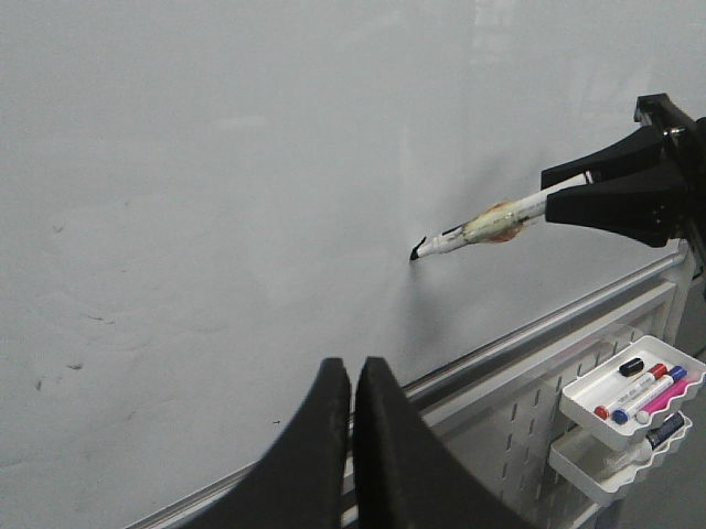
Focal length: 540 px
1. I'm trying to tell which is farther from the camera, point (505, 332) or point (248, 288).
point (505, 332)
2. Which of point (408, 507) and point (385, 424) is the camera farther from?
point (385, 424)
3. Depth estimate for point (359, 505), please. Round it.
approximately 4 in
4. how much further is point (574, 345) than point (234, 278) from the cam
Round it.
approximately 11 in
